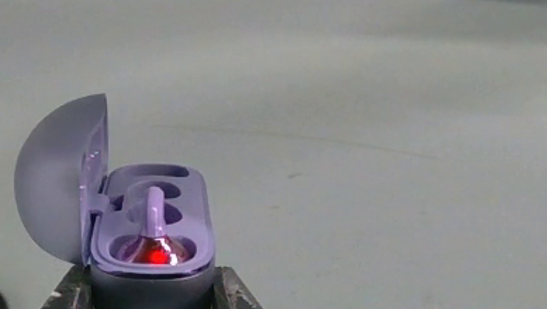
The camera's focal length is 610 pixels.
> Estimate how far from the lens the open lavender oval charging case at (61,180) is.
12.2 cm
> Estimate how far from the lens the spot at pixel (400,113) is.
42.9 cm
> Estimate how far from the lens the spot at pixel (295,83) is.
43.6 cm
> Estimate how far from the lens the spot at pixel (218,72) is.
43.6 cm
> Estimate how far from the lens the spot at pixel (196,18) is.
46.3 cm
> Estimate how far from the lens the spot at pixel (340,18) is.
47.1 cm
